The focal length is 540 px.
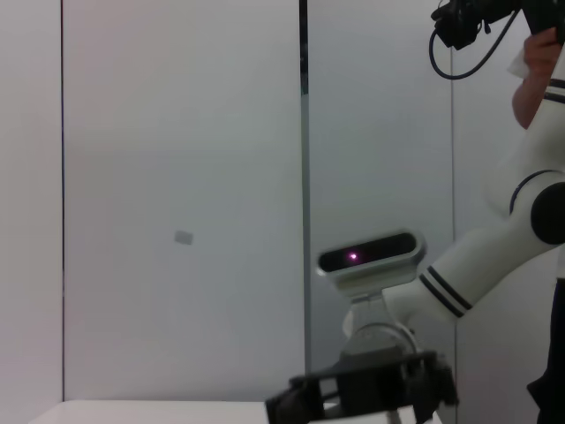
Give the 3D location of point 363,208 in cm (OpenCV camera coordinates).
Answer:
(22.8, -1.7, 141.2)

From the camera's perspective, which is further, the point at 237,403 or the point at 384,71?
the point at 384,71

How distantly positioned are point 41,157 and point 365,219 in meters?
0.841

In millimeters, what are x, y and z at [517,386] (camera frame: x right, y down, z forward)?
(603, 431, 1359)

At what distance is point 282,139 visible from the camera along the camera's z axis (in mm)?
879

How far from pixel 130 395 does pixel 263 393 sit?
206 millimetres

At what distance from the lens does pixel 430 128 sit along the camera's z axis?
143.0 centimetres

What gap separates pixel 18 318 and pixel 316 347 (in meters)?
0.834

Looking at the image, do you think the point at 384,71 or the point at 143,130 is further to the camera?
the point at 384,71

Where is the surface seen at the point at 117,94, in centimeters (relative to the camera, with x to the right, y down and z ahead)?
(-25.7, -19.3, 87.6)

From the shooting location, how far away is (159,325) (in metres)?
0.853

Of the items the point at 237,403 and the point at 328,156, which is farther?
the point at 328,156

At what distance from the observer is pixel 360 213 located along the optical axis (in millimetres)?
1411

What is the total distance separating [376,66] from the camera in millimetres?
1434

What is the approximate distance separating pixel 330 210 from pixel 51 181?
758 millimetres

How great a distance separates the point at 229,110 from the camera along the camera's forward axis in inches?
34.64

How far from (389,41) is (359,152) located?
0.306 m

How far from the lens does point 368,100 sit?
4.689ft

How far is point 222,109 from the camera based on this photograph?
880 millimetres

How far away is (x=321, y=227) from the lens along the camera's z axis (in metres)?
1.410

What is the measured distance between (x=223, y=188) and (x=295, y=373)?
1.035 ft
